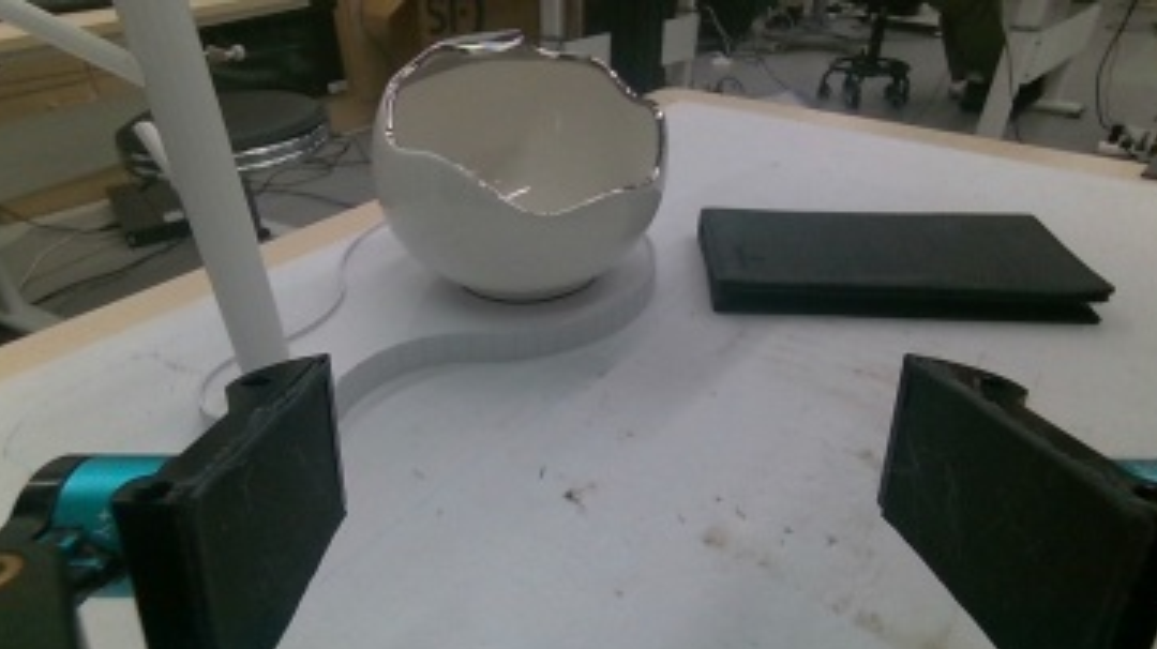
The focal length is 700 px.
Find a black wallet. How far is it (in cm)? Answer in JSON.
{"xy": [850, 265], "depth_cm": 34.9}
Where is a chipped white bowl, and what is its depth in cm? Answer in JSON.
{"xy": [519, 136], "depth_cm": 36.4}
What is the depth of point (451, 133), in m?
0.344
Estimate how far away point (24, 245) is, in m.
1.911
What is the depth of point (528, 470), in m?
0.260
